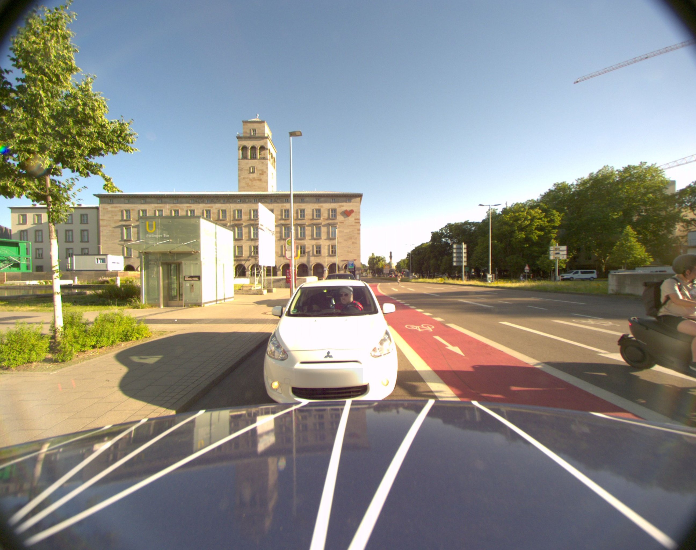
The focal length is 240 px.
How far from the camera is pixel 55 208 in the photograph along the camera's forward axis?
4.88 metres

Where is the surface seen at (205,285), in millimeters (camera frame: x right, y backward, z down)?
(-6916, -11768, 356)

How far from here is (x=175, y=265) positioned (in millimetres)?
11698

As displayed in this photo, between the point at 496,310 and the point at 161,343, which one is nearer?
the point at 161,343

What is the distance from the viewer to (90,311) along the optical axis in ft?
33.9

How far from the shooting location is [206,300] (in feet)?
38.7

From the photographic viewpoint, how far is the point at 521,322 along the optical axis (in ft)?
25.9

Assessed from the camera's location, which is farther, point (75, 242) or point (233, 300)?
point (75, 242)

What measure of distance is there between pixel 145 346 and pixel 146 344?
0.15m

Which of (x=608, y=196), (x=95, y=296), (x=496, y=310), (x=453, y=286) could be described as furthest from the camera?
(x=608, y=196)

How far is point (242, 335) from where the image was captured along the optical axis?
6640 mm

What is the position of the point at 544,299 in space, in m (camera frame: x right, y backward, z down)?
(10.51, -13.15, 1.17)

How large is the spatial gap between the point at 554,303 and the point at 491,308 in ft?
12.0

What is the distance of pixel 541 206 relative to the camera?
55.2 m

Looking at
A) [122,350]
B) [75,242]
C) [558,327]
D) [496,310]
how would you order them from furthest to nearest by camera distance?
[75,242]
[496,310]
[558,327]
[122,350]

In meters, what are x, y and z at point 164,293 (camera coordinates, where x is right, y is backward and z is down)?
(-8.75, -11.55, 0.73)

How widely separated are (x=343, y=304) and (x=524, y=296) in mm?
14637

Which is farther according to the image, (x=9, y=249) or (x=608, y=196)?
(x=608, y=196)

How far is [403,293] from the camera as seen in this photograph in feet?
63.5

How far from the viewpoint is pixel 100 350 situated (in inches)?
192

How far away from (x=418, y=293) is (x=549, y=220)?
170 feet

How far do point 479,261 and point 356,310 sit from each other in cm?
5846

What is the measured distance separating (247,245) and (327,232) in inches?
733
